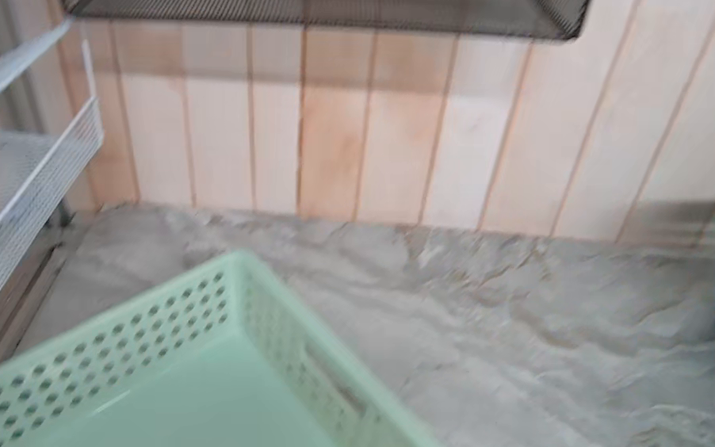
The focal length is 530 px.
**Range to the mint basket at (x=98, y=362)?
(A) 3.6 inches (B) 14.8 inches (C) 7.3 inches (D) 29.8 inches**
B

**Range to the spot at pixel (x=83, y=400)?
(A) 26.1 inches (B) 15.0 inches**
B

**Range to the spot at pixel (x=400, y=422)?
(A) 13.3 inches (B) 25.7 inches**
A

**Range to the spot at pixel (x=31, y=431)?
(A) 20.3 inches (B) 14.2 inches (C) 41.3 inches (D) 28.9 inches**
B

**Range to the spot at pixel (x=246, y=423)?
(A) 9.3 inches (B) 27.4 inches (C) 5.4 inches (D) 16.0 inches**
D

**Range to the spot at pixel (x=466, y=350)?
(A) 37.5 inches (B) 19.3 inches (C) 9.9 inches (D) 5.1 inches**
B

